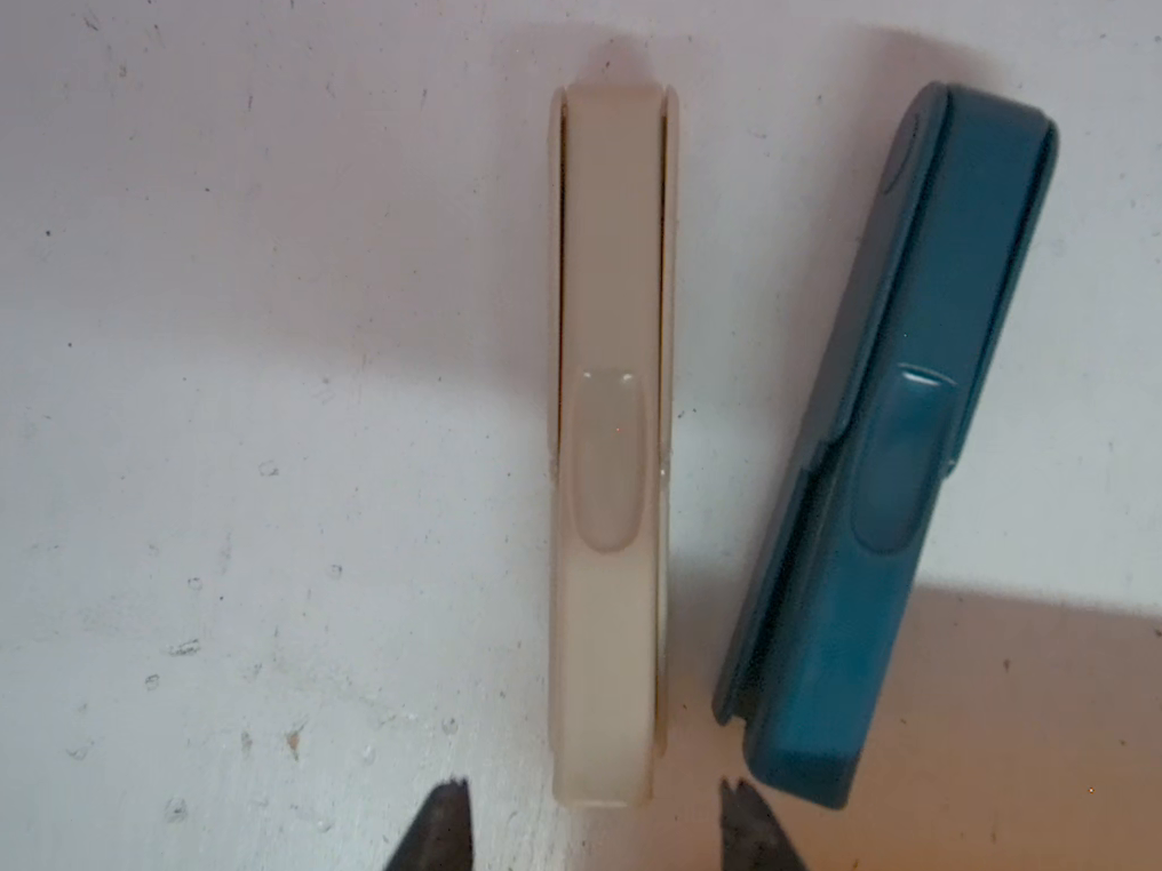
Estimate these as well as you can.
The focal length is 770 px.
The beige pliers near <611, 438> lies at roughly 0.155 meters from the camera.
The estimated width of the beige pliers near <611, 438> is 0.023 meters.
